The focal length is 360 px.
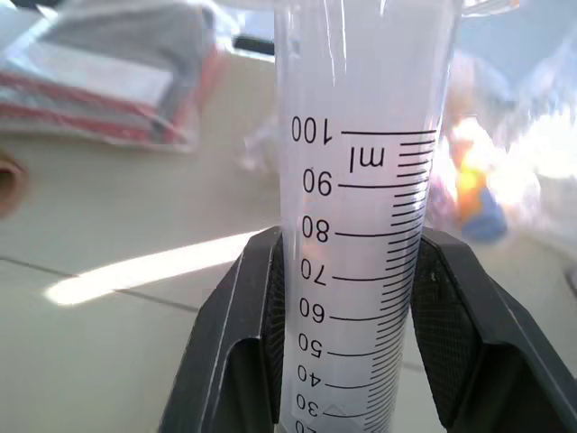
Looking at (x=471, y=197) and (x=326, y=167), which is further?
(x=471, y=197)

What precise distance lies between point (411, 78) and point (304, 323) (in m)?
0.055

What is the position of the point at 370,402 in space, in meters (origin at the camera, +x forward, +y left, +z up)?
(0.085, -0.020, -0.045)

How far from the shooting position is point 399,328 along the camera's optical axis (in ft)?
0.278

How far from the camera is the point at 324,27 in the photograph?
0.063 metres

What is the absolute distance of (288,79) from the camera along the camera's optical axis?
0.070m

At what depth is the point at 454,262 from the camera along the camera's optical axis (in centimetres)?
7.0

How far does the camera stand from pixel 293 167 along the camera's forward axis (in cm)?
7.3

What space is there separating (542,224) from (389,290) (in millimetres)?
328

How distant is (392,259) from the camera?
74 mm

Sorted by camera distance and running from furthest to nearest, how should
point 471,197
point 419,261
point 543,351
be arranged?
point 471,197
point 419,261
point 543,351

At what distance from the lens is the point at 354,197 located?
0.068 m

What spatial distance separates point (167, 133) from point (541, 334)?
35.4 cm

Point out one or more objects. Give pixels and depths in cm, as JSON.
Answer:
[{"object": "syringe", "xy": [370, 208], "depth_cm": 6.8}]

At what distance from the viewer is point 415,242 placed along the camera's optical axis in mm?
76

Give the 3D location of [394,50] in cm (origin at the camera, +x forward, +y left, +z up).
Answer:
(6.2, -1.9, 2.8)

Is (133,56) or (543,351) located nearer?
(543,351)

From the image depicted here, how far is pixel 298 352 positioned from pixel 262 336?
0.031 meters
